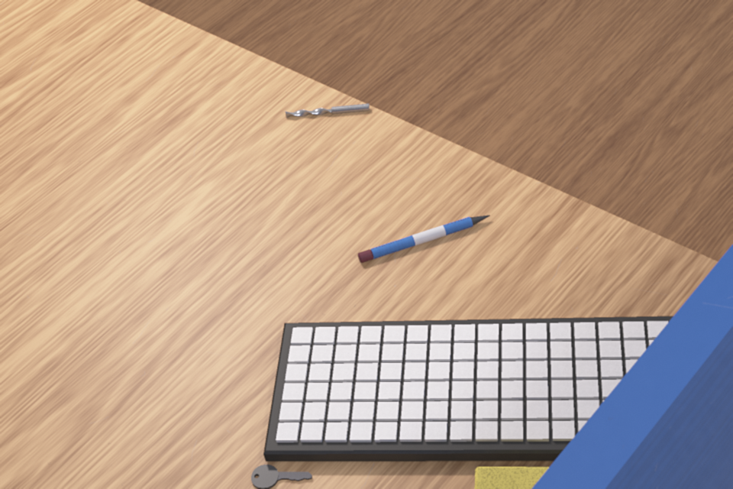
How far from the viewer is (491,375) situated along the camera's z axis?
993 mm

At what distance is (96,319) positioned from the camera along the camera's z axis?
3.636 ft

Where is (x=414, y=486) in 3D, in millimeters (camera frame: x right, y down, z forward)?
(36, 180, 953)

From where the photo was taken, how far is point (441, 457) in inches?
37.74

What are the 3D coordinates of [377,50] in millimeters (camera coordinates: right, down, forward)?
(23, -397, 2623)

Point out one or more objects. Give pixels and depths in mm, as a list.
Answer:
- pen (419, 238): 1116 mm
- keyboard (446, 386): 991 mm

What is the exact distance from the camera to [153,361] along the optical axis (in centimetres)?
106.8

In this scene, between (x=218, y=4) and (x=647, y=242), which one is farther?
(x=218, y=4)

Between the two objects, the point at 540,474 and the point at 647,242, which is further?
the point at 647,242

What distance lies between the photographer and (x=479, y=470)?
90.9 cm

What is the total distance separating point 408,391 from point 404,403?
1.2 centimetres

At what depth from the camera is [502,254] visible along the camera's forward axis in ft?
3.62

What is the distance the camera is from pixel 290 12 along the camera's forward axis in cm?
275.2

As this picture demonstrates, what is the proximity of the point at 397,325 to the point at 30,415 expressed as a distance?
0.31 metres

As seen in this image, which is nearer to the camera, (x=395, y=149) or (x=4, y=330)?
(x=4, y=330)

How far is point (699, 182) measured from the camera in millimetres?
2251

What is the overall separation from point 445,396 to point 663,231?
128.4 cm

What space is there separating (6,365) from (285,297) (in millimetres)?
243
